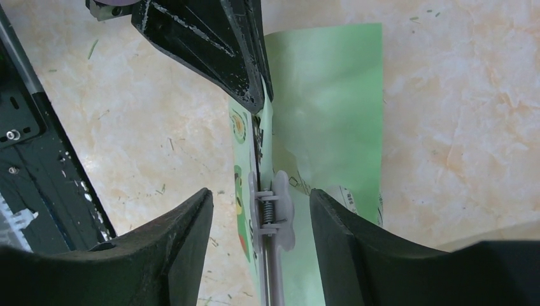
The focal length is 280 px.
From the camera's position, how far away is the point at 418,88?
1.067 ft

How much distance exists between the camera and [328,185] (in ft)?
0.639

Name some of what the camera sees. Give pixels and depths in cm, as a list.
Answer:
- grey spring clip (277, 210): 16.3 cm
- bag (332, 95): 18.0 cm

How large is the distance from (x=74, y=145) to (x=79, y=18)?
6.14 inches

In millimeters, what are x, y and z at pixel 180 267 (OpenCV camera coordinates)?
(-30, 37, 91)

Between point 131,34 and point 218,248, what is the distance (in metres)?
0.295

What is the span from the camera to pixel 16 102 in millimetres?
341

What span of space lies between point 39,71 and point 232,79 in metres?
0.329

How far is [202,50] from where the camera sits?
15.5 cm

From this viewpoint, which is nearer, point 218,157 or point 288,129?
point 288,129

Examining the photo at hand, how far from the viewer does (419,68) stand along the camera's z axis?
0.320 m

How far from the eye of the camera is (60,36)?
1.084 ft

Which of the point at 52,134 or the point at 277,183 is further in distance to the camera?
the point at 52,134

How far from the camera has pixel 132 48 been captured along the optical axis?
0.330m

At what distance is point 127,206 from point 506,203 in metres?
0.502

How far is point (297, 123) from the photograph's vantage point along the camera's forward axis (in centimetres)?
19.4

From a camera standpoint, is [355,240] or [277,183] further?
[277,183]

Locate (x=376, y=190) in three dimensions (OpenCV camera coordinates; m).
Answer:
(0.071, 0.024, 0.185)
